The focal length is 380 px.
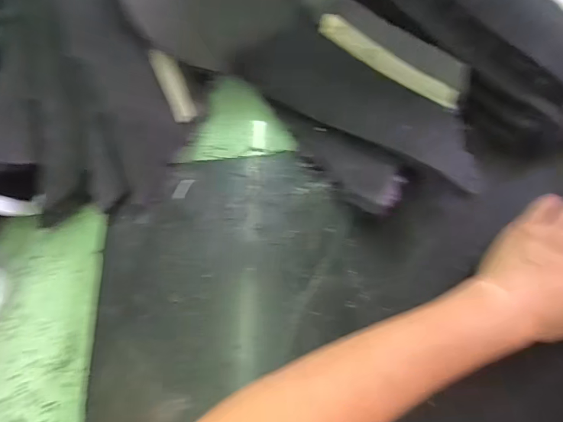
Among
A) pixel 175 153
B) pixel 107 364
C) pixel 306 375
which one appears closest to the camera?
pixel 306 375

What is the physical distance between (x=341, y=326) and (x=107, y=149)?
28.8 cm

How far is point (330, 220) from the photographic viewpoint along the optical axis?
0.365 metres

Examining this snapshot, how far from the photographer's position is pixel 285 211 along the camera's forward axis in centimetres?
37.8

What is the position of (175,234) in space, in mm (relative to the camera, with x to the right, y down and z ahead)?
(-105, 24, 378)

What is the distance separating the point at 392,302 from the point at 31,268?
36.1cm

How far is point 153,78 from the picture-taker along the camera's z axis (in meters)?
0.416

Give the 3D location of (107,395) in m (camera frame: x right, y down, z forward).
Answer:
(-0.145, 0.155, 0.322)

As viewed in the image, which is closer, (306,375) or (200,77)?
(306,375)

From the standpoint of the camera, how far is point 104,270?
371mm

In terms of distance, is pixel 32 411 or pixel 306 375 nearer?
pixel 306 375

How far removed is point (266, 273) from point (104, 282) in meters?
0.155

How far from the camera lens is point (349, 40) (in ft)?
1.315

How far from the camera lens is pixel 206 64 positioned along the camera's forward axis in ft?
1.424

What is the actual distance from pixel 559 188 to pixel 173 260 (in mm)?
370

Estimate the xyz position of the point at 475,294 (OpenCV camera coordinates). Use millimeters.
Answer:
(141, 61, 279)

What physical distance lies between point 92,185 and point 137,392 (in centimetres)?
20.1

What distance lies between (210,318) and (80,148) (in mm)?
218

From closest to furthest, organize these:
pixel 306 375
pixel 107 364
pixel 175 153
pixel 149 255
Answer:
pixel 306 375 → pixel 107 364 → pixel 149 255 → pixel 175 153

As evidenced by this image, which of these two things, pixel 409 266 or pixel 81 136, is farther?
pixel 81 136

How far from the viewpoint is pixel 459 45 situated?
38.1cm

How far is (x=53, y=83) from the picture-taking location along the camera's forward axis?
395mm

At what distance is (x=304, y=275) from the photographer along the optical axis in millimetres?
355
